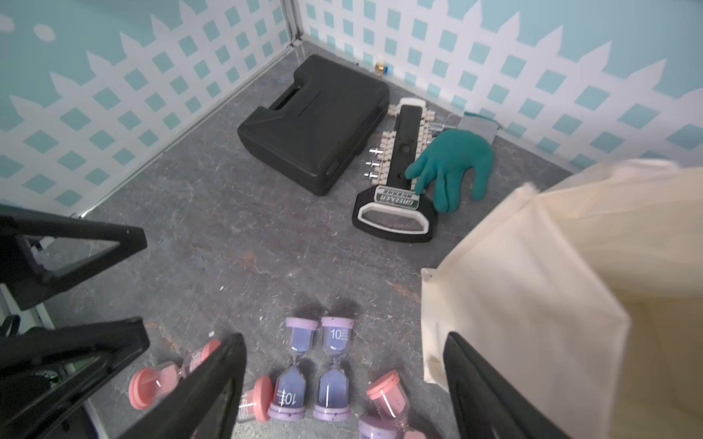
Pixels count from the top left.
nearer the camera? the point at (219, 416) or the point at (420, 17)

the point at (219, 416)

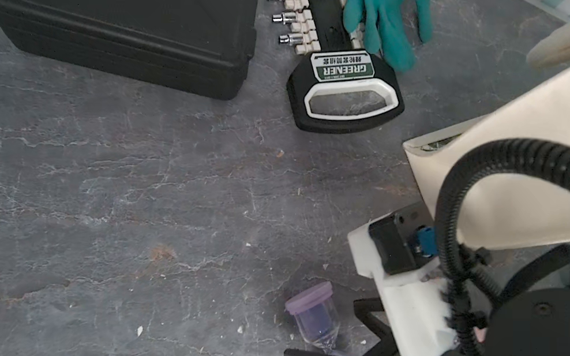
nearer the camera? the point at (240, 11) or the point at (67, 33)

the point at (67, 33)

